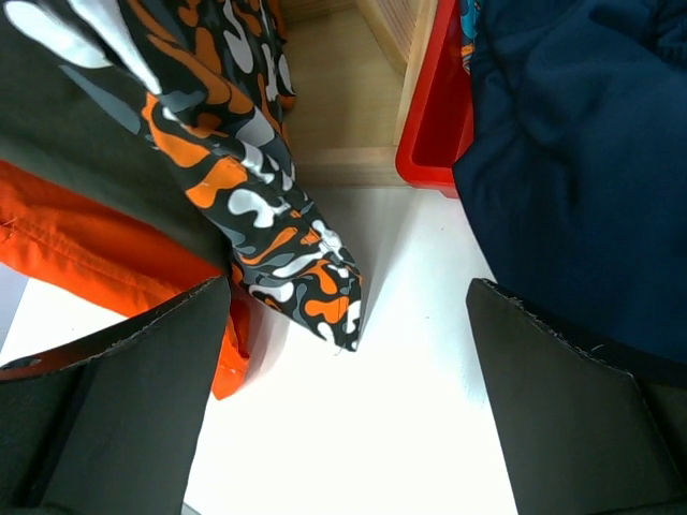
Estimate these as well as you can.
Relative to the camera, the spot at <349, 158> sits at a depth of 16.4 in.
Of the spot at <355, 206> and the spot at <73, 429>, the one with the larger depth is the spot at <355, 206>.
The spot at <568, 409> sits 3.4 in from the camera.
